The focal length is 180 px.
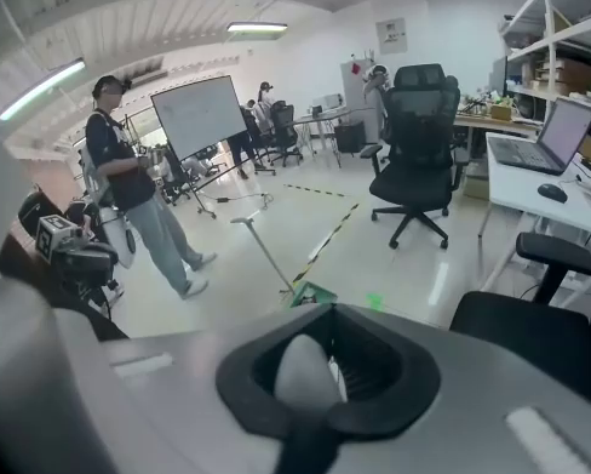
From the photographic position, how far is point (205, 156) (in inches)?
172.19

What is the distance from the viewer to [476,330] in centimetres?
29.9

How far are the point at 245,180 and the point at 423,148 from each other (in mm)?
3008

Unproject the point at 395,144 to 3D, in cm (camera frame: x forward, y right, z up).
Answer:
(112.2, 73.0, 69.0)

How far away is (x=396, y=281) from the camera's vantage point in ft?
3.33

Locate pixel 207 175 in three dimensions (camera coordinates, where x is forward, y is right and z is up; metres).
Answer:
(4.540, -2.335, 1.546)

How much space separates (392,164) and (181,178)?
3951 mm

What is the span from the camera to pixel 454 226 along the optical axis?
1.10 metres

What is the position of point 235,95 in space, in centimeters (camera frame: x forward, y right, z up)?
(234.6, -102.0, 212.0)

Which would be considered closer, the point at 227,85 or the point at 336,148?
the point at 227,85

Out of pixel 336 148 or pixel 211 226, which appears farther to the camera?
pixel 336 148

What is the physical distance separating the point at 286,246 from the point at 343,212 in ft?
2.06

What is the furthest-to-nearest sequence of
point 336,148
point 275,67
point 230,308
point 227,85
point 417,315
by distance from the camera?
point 275,67 → point 336,148 → point 227,85 → point 230,308 → point 417,315

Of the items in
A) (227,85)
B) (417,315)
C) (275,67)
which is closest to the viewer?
(417,315)

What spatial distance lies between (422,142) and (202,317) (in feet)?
6.77

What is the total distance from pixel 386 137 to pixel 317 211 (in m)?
1.22

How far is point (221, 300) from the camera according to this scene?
4.615 ft

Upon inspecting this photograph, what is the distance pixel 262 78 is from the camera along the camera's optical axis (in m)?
4.08

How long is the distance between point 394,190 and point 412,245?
476 mm

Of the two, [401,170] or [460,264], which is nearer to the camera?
[460,264]

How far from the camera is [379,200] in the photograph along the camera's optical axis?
1.65 meters

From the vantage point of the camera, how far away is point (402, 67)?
2.546 feet

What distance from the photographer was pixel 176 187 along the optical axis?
3.63 metres
